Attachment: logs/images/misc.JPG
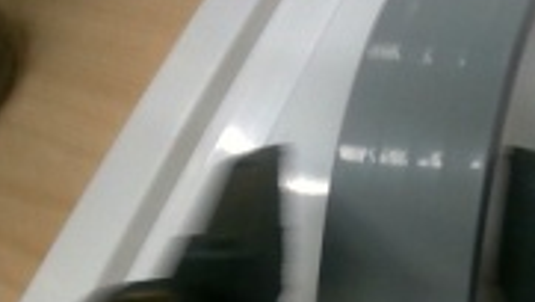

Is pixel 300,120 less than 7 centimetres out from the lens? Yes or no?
No.

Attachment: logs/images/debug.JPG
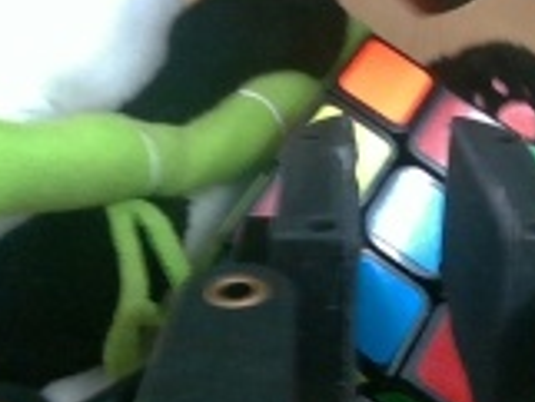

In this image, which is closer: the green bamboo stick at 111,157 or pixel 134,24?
The green bamboo stick at 111,157.

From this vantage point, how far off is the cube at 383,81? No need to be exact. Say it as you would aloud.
Fourteen centimetres.

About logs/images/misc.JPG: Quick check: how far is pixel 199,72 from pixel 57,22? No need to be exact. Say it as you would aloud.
Six centimetres.

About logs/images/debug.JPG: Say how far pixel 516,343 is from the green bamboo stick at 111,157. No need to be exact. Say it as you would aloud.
Nine centimetres.

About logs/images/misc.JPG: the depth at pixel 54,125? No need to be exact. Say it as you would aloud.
Eighteen centimetres.

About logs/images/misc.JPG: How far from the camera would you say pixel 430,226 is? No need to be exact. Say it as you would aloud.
Eight centimetres.

